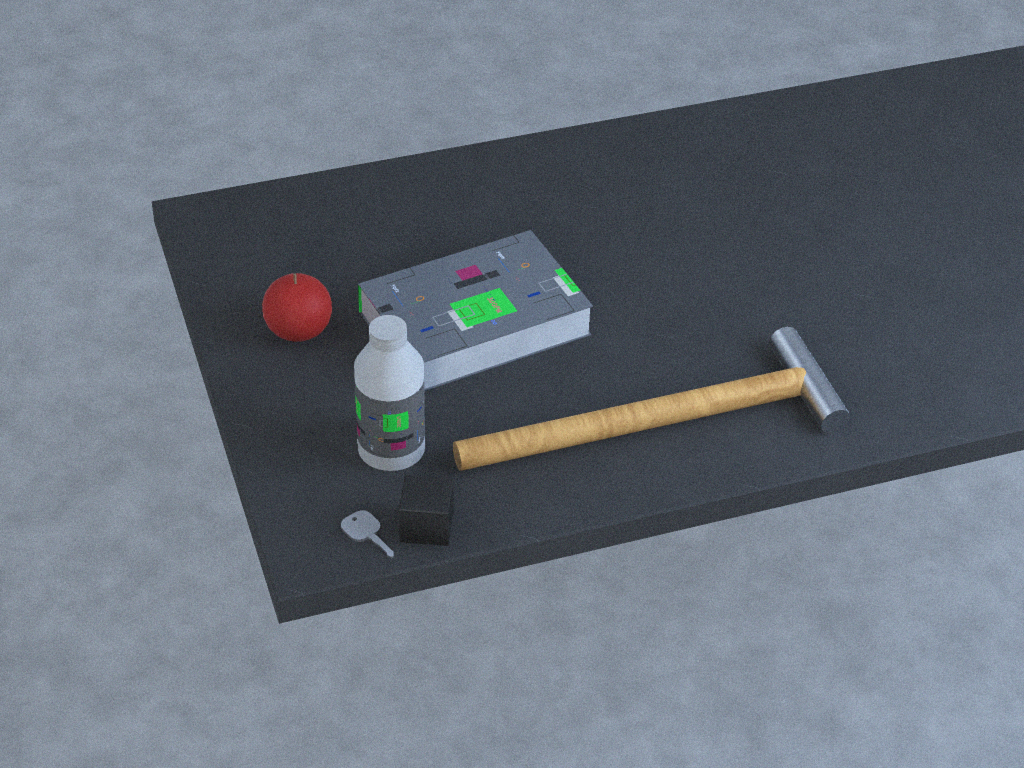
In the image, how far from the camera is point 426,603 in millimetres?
2632

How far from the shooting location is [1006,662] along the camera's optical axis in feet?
8.463

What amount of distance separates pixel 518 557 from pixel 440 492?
0.086m

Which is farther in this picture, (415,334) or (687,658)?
(687,658)

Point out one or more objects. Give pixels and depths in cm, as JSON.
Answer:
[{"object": "key", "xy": [364, 529], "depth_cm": 160.3}, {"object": "block", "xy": [426, 510], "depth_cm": 157.0}]

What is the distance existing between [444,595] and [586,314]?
955mm

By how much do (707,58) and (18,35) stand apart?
1237 millimetres

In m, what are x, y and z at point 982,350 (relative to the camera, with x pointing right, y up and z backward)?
(0.420, 0.030, -1.779)

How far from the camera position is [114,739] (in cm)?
246.3

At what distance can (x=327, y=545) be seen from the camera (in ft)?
5.230

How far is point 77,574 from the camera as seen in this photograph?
265.6cm

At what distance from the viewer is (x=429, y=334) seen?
1728 millimetres

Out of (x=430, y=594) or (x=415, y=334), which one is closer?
(x=415, y=334)

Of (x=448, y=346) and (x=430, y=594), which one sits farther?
(x=430, y=594)

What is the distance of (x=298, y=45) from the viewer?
357.2 centimetres

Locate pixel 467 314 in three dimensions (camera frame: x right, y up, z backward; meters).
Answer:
(-0.039, 0.061, -1.748)

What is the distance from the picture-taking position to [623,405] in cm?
168.4

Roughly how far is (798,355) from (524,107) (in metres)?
1.791
